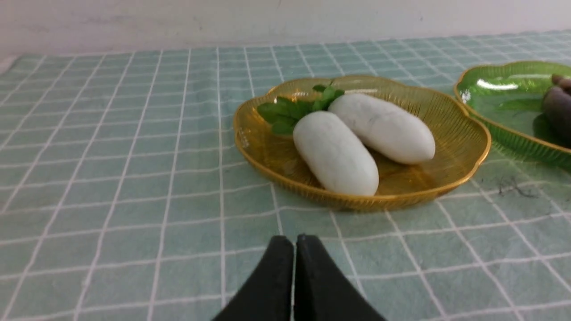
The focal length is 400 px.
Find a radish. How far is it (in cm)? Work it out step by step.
Location: (389, 129)
Edge pixels: (336, 98), (433, 155)
Span in pixels = sqrt((433 - 336)^2 + (155 - 98)^2) = 113 px
Physical span: about 11.8 cm
Distance from the camera = focal length * physical span / span in pixels = 400 * 11.8 / 113 = 41.8 cm
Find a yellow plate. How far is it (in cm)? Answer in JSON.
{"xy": [411, 184], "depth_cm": 38.2}
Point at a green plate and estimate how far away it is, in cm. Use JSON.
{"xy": [500, 90], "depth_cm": 52.5}
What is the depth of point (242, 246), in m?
0.318
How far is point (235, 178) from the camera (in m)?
0.394
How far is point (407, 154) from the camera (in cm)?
38.3
